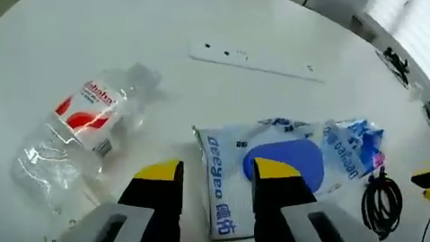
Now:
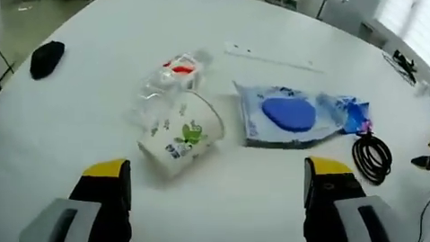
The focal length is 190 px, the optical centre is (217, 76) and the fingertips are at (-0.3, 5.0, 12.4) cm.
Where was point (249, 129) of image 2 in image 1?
[216, 216]
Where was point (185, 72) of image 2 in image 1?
[91, 126]
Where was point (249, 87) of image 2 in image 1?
[222, 130]
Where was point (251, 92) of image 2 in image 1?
[227, 138]
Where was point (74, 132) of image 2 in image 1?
out of view
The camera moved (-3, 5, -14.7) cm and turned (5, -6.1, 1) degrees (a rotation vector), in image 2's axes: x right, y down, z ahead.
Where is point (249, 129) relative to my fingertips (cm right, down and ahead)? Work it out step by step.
In image 1: (216, 216)
Lens distortion: too large to triangulate
Estimated depth ≈ 25.7 cm
Right of the camera ≈ 4.4 cm
Down from the camera ≈ 7.4 cm
From the fingertips = (right, down, depth) − fingertips = (4.4, 7.4, 25.7) − (-0.3, 5.0, 12.4) = (4.7, 2.4, 13.3) cm
If I closed now, would that point be between the fingertips? no
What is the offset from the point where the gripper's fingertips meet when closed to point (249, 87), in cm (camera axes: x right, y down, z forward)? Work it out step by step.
In image 1: (222, 130)
Lens distortion: small
With the camera's turn undone = (222, 130) rotated by (-5, 6.1, -1) degrees = (244, 149)
Parallax in y = 149 − 87 = 62 px
Pixels from centre = 149 − 76 = 73 px
Depth = (focal length × move down − pixels from centre × move ahead) ÷ parallax = (190 × 5 − 73 × (-14.7)) ÷ 62 = (950 − (-1073.1)) ÷ 62 = 2023.1 ÷ 62 = 32.6 cm
Right of the camera = (x − centre x) × depth ÷ focal length = (249 − 217) × 32.6 ÷ 190 = 5.5 cm
Down from the camera = (y − centre y) × depth ÷ focal length = (87 − 76) × 32.6 ÷ 190 = 1.9 cm
From the fingertips = (right, down, depth) − fingertips = (5.5, 1.9, 32.6) − (-0.3, 5.0, 12.4) = (5.8, -3.1, 20.2) cm
If I closed now, would that point be between the fingertips? no
